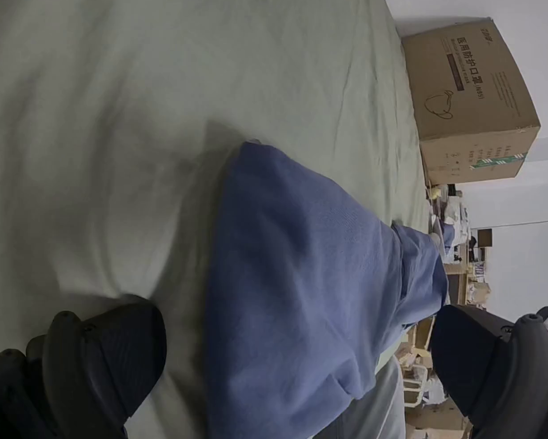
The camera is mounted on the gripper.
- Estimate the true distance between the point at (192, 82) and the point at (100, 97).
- 4.3 cm or so.
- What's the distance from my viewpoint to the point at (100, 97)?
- About 6.8 cm.
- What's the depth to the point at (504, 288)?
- Somewhere near 221.5 cm.
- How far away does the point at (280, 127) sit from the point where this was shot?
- I'd say 14.6 cm.
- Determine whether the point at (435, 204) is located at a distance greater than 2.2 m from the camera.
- no
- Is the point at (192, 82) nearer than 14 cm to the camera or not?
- yes
